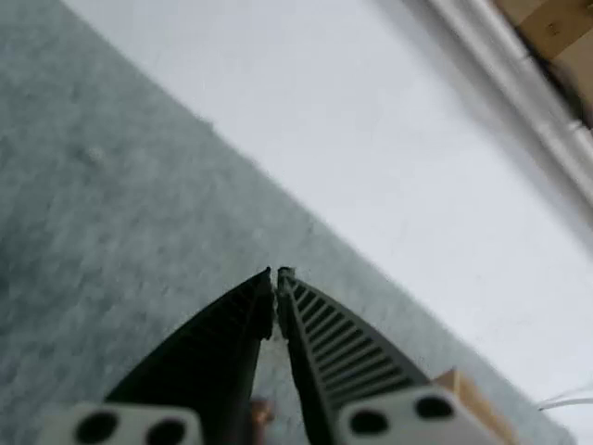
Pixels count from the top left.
From where the picture was taken, the point at [158, 238] is about 27.7 centimetres away.
Looking at the point at [301, 20] and the point at [378, 242], the camera sits closer to the point at [301, 20].
The image puts the point at [567, 102] at a depth of 37.3 centimetres.
